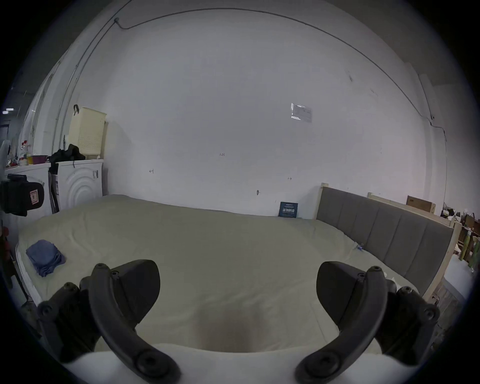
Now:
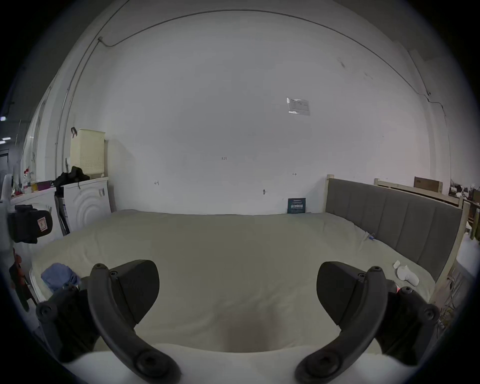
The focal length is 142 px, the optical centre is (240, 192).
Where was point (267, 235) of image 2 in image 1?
[256, 235]
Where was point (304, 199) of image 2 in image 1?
[296, 204]
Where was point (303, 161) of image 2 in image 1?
[300, 167]
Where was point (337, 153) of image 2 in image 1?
[334, 163]
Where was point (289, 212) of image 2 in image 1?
[280, 215]
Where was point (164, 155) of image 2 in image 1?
[163, 144]
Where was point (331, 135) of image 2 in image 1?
[330, 145]
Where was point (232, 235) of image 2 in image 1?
[221, 231]
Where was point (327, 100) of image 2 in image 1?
[331, 110]
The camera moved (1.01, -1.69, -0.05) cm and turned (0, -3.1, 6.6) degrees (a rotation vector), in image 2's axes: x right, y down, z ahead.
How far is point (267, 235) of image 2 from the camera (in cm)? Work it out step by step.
Match in image 1: (256, 235)
Lens distortion: small
With the camera's turn undone = (256, 235) rotated by (0, 3.1, -6.6) degrees = (269, 233)
Parallax in x = 269 - 267 = 2 px, too small to triangulate
Depth by eye ≈ 77.8 cm
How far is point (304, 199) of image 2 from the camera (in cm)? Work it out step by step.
Match in image 1: (296, 204)
Lens distortion: small
With the camera's turn undone = (296, 204) rotated by (0, 3.1, -6.6) degrees = (306, 197)
Parallax in x = 306 - 304 = 2 px, too small to triangulate
Depth by eye ≈ 122.5 cm
